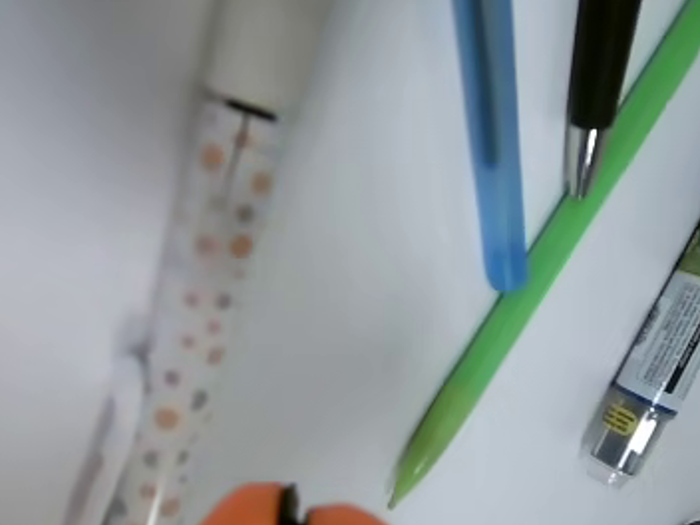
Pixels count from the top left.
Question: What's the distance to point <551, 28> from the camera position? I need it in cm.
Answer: 13 cm

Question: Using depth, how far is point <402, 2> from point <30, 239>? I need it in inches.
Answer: 2 in

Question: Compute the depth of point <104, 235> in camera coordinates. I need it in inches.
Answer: 3 in

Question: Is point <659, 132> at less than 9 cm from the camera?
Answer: No

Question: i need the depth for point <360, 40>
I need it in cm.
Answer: 10 cm

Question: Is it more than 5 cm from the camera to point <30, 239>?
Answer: Yes

